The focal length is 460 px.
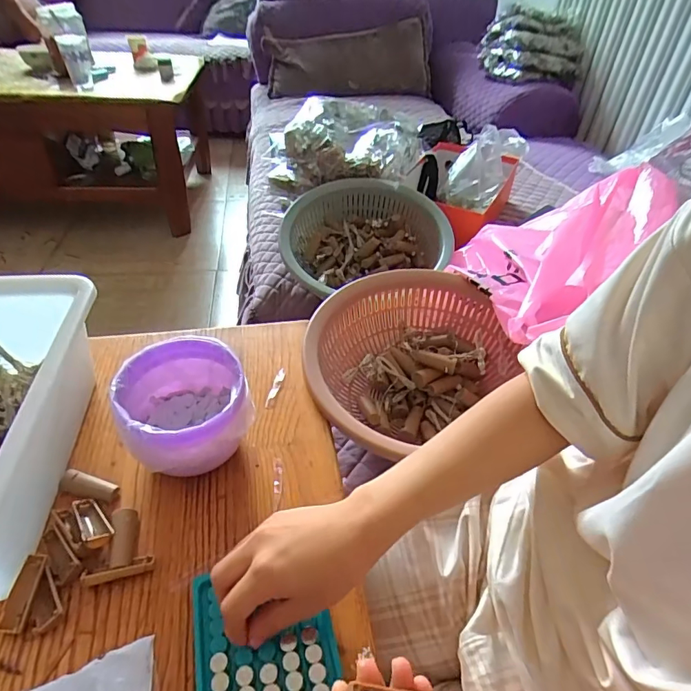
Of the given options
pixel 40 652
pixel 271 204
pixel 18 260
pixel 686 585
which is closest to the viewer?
pixel 686 585

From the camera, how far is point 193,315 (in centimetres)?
147.1

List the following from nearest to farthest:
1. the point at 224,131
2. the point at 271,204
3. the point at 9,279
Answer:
the point at 9,279 → the point at 271,204 → the point at 224,131

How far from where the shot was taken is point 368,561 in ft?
1.043

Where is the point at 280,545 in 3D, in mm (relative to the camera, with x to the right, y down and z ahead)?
(-42, 131, 304)

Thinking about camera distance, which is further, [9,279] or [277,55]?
[277,55]

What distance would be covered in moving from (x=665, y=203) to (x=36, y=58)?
185.6 centimetres

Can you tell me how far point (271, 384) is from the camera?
519mm

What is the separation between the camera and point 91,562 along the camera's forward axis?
36.9cm

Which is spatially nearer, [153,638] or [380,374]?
[153,638]

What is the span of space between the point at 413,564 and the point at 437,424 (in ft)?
0.640

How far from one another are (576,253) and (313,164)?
19.71 inches

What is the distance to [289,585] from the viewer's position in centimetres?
29.7

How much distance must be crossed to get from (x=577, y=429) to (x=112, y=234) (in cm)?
172.3

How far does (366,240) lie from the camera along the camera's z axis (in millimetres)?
800

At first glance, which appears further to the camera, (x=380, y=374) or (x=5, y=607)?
(x=380, y=374)

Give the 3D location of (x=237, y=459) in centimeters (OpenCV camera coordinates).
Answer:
(-10.3, 10.8, 44.2)

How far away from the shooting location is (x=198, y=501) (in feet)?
1.343

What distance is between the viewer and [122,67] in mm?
1616

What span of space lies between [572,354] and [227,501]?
30.8 centimetres

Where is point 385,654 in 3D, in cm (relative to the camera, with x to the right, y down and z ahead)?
(3.3, 26.0, 39.4)

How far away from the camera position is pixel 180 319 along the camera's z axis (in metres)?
1.440

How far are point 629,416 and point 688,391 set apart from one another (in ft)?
0.174
